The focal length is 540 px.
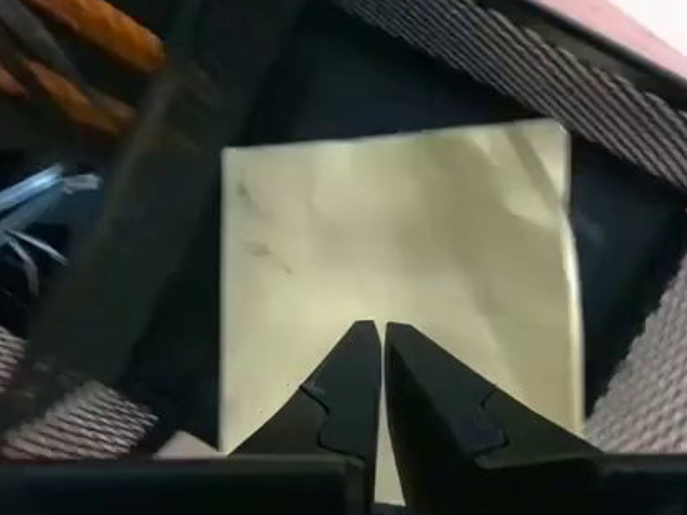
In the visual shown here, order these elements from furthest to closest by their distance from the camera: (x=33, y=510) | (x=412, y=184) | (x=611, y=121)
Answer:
(x=412, y=184) → (x=611, y=121) → (x=33, y=510)

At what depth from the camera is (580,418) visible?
0.121 meters

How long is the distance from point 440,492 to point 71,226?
102mm

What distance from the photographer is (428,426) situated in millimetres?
75

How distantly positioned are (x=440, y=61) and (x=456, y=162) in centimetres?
2.3

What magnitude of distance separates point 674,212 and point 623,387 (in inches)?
1.67

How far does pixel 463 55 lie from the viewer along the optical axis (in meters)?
0.112

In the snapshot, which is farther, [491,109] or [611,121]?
[491,109]

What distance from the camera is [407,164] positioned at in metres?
0.124

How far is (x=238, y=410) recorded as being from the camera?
0.130 metres

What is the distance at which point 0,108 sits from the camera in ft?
0.405

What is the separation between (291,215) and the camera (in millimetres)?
128

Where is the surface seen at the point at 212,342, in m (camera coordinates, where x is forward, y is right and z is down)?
(0.136, -0.033, 0.021)

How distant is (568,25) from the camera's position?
8.0 cm

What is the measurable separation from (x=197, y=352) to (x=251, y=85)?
67mm

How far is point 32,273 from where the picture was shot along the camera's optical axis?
12.4 centimetres

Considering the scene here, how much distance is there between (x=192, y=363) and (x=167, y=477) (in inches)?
4.21

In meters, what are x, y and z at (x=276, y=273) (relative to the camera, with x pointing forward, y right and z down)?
(0.129, -0.016, 0.004)

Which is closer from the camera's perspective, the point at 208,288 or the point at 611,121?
the point at 611,121

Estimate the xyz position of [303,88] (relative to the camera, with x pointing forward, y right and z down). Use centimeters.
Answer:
(12.9, -1.0, -4.1)

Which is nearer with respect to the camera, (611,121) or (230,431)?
(611,121)

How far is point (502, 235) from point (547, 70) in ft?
0.126

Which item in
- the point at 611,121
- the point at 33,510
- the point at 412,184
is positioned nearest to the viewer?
the point at 33,510
